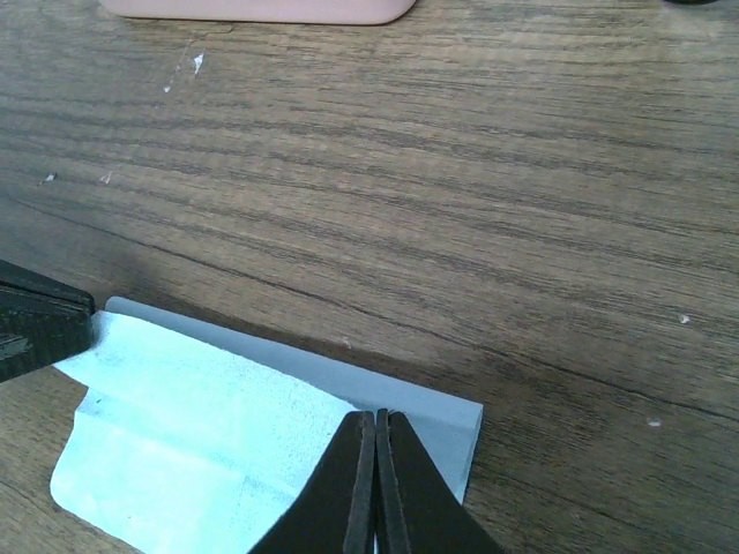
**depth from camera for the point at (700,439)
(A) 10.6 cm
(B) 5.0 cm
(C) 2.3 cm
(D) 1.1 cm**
A

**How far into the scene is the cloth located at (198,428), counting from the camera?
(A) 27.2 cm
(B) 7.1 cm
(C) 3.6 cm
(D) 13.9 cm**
D

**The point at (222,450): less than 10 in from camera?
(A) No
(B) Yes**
B

